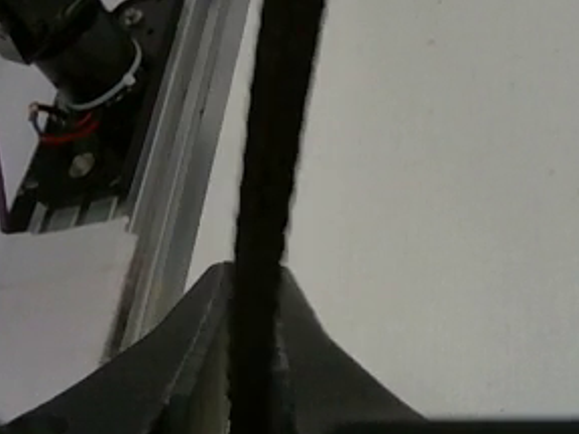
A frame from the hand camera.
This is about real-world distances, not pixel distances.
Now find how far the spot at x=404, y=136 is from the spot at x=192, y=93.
17.9 centimeters.
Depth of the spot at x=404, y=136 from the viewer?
41.2 centimeters.
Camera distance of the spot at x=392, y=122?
42.2 centimeters.
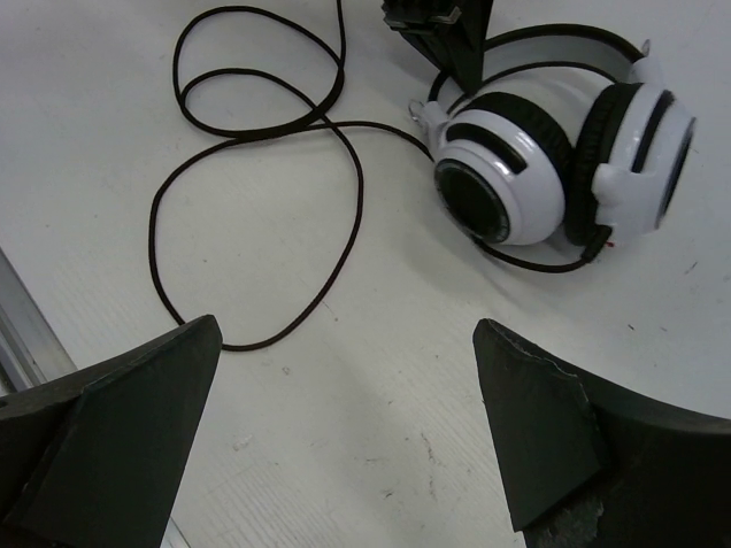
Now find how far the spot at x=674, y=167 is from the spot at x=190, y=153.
34.8 centimeters.
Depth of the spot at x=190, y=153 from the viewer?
37.7 centimeters.
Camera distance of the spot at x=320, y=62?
41.5 centimeters.
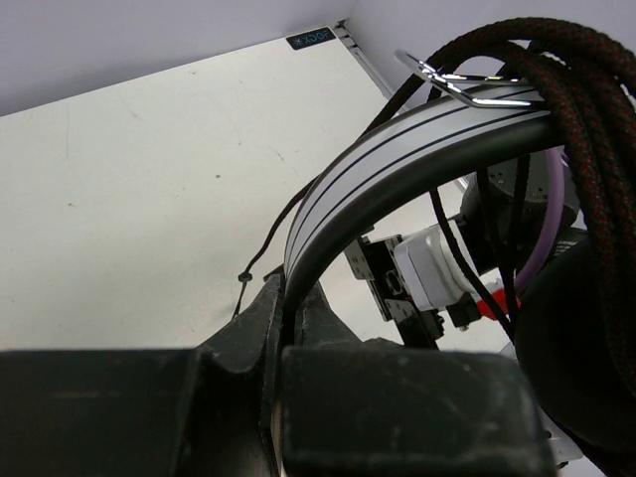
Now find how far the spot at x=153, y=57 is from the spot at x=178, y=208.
26.3 centimeters.
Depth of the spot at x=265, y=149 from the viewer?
65.1 centimeters.
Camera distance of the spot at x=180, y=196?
57.9 centimeters.
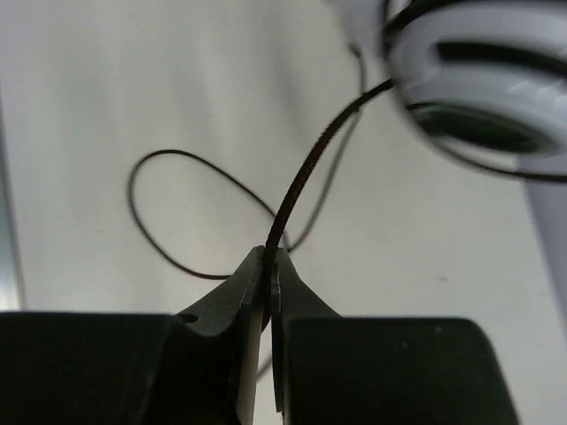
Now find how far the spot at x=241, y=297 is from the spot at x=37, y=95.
37.5 centimeters.
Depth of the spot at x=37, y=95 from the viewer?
34.4 centimeters.
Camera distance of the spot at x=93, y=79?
36.4 centimeters.
